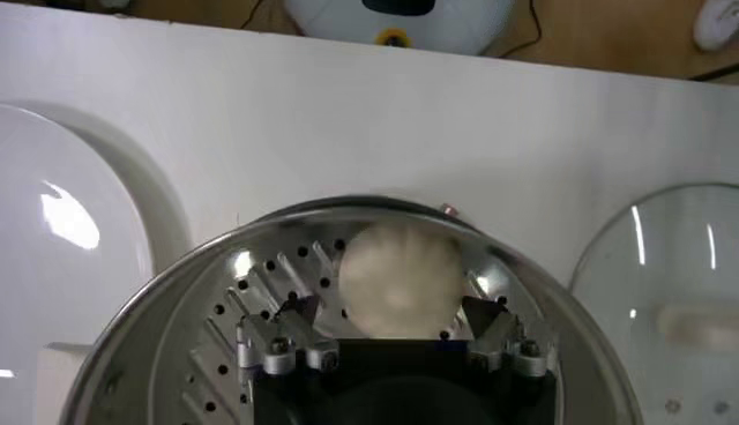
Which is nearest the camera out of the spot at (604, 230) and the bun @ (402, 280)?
the bun @ (402, 280)
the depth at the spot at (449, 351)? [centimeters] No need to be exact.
16 cm
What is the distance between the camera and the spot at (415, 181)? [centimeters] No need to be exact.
39 cm
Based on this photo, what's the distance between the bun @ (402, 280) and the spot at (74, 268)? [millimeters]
368 mm
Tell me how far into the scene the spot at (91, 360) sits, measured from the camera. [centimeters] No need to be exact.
18 cm
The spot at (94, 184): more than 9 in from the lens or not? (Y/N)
Y
